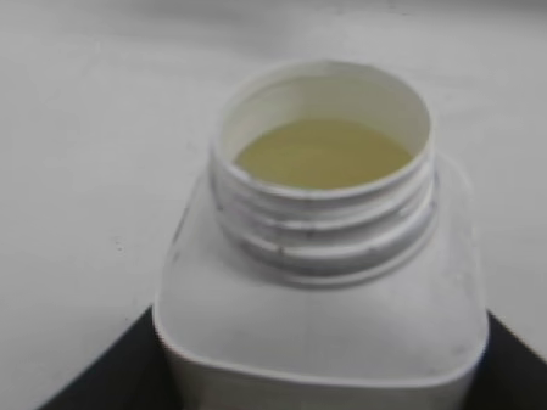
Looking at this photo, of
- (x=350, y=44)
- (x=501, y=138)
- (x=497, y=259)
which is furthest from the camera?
(x=350, y=44)

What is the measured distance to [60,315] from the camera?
0.583 feet

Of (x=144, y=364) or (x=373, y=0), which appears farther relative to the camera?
(x=373, y=0)

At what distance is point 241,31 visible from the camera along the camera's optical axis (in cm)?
28.6

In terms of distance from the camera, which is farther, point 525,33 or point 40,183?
point 525,33

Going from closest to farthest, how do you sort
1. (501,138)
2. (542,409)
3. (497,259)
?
(542,409) → (497,259) → (501,138)

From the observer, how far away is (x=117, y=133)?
0.234 m

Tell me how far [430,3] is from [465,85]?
0.075 meters

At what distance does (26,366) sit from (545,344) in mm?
142

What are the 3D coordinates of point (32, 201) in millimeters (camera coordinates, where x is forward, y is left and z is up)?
(209, 82, 2)

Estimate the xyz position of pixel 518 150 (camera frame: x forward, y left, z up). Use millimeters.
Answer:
(226, -94, 21)

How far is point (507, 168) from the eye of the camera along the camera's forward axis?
0.720ft

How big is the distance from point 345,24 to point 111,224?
0.158 meters

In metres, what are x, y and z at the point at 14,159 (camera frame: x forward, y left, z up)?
(0.223, 0.094, 0.017)

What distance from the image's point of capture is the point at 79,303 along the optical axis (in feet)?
0.593

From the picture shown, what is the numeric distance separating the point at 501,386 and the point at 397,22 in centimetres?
23.7

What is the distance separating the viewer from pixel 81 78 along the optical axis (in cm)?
25.8

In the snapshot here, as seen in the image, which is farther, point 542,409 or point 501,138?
point 501,138

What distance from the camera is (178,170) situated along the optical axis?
0.720ft

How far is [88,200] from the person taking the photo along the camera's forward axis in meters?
0.210

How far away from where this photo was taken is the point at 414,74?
0.855 ft

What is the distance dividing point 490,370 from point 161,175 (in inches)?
5.88

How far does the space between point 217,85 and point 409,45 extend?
95mm
